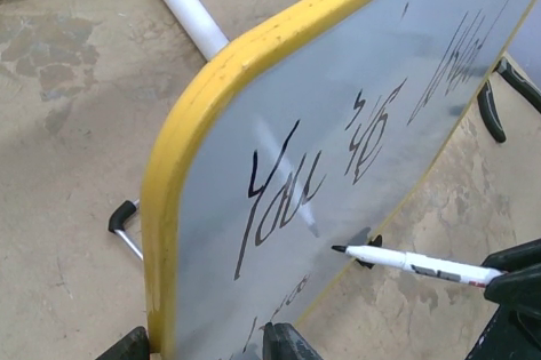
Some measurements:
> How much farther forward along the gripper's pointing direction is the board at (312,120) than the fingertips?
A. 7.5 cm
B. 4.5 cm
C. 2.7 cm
C. 2.7 cm
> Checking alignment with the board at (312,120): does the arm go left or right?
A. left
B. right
B. right
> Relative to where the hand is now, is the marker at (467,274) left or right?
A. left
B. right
B. right
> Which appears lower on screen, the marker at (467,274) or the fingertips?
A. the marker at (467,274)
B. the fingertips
B. the fingertips
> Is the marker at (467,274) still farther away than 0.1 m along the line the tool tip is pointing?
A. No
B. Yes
A. No
